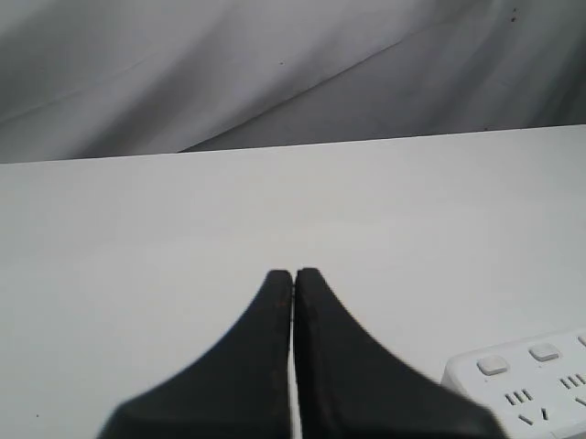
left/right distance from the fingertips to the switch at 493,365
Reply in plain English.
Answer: Measured sideways from the fingers, the position of the switch at 493,365 is 4.9 inches right.
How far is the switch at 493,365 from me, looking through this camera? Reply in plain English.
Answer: The switch at 493,365 is at a depth of 11.3 inches.
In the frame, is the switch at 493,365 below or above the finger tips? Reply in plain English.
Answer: In the frame, the switch at 493,365 is below the finger tips.
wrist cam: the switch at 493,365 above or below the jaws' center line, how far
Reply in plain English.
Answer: According to the wrist camera, the switch at 493,365 sits relative to the claw's center line at 5.0 inches down.
